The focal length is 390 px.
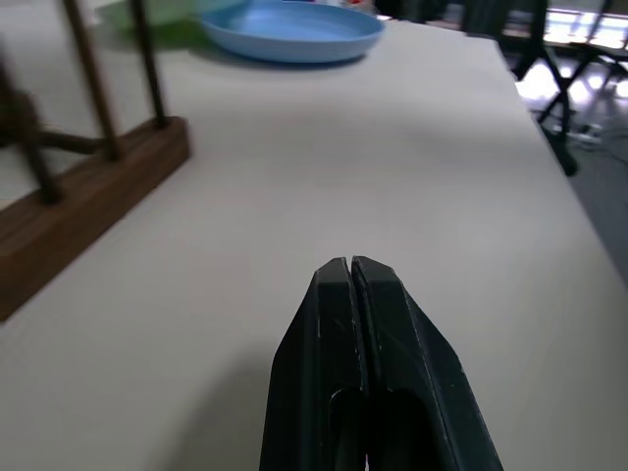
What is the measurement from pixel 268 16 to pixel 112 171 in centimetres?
37.5

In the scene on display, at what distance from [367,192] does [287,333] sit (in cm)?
13.6

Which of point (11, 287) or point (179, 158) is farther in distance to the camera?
point (179, 158)

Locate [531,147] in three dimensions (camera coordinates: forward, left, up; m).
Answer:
(0.259, -0.147, 0.061)

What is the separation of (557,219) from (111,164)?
0.22 m

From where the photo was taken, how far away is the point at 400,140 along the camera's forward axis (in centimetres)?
24.8

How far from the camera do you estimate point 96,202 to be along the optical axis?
153 mm

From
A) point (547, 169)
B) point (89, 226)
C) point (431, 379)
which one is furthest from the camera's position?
point (547, 169)

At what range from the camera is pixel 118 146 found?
16.8cm

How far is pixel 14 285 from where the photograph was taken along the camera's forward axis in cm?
12.4

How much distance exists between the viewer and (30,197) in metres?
0.14

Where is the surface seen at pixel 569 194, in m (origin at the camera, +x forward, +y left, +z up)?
(0.215, -0.144, 0.024)

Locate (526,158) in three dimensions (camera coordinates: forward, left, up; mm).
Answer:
(246, -136, 51)

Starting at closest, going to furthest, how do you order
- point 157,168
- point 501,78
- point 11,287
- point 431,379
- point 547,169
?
point 431,379 < point 11,287 < point 157,168 < point 547,169 < point 501,78

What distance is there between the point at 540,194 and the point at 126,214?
215 millimetres

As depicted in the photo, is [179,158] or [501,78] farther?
[501,78]

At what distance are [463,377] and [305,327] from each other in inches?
1.09

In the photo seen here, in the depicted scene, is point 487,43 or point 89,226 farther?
point 487,43

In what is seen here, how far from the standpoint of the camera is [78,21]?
0.14 meters

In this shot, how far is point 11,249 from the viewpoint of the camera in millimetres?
122

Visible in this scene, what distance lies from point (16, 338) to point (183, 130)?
123 millimetres

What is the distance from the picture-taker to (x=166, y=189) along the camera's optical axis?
190 mm

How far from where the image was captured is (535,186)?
220 mm
